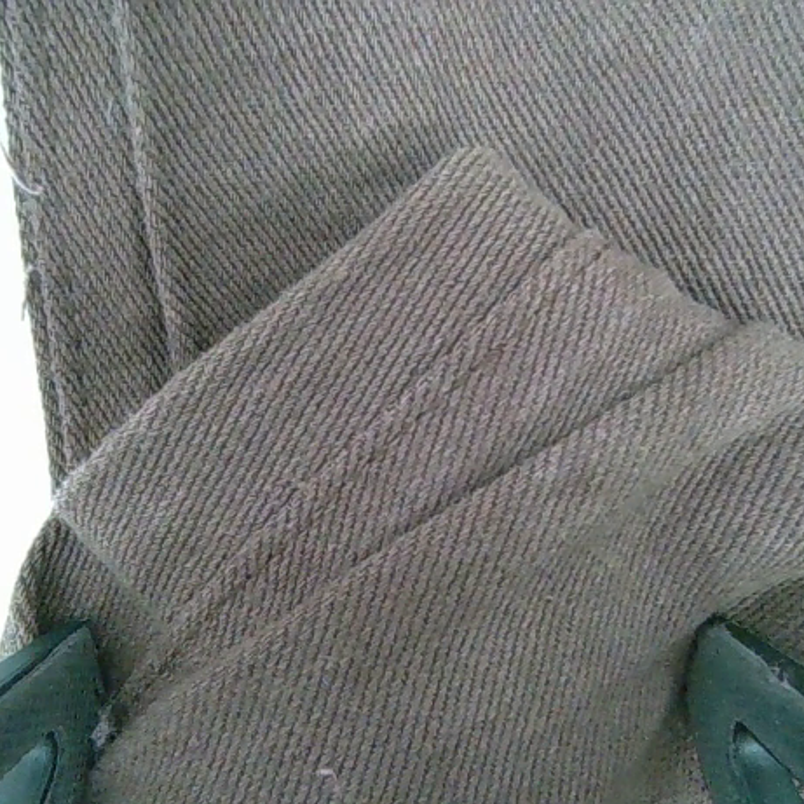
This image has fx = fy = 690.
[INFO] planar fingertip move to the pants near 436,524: right by 0.2 inches / up by 0.8 inches
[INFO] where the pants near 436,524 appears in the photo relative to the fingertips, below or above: above
